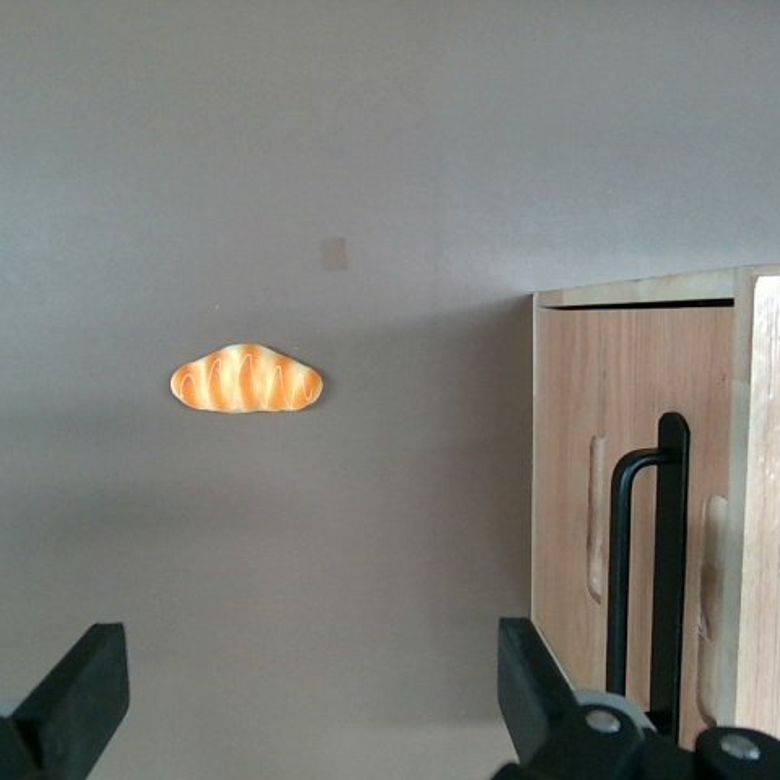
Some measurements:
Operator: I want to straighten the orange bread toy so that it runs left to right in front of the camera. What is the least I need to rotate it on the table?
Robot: 1°
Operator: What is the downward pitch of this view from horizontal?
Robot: 82°
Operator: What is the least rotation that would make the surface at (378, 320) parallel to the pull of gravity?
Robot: 90°
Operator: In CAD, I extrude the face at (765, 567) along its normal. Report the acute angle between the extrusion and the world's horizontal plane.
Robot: 89°
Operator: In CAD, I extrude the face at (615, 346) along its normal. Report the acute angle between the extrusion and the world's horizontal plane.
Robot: 0°
